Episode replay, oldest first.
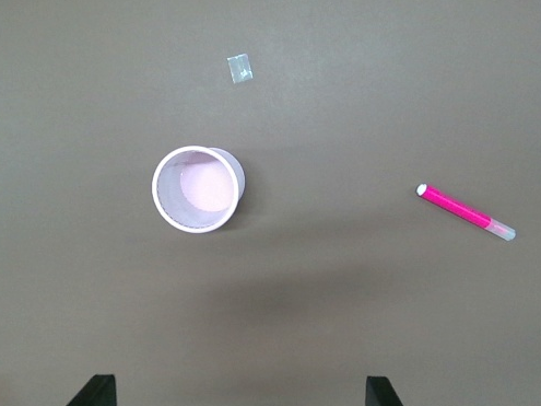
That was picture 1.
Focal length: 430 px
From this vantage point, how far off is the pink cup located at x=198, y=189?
About 20.7 inches
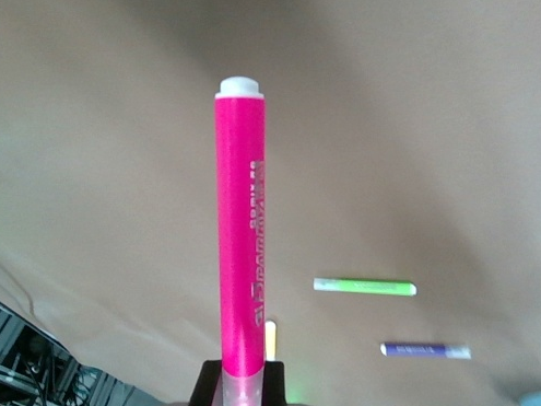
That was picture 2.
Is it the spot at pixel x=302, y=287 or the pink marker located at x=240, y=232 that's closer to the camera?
The pink marker located at x=240, y=232
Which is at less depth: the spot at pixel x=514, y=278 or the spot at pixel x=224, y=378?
The spot at pixel x=224, y=378
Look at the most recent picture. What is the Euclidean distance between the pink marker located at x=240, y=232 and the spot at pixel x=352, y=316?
About 21.3 inches
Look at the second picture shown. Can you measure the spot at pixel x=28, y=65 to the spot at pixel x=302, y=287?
About 16.3 inches
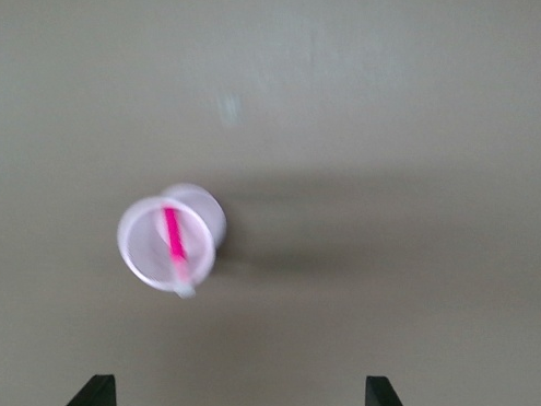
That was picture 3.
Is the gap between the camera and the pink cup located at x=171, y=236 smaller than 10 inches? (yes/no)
No
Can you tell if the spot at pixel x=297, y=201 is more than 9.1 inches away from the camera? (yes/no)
Yes
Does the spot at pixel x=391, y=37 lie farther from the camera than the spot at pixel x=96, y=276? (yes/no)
No
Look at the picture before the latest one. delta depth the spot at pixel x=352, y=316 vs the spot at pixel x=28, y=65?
About 9.0 inches
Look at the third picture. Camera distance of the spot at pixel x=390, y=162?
About 18.5 inches
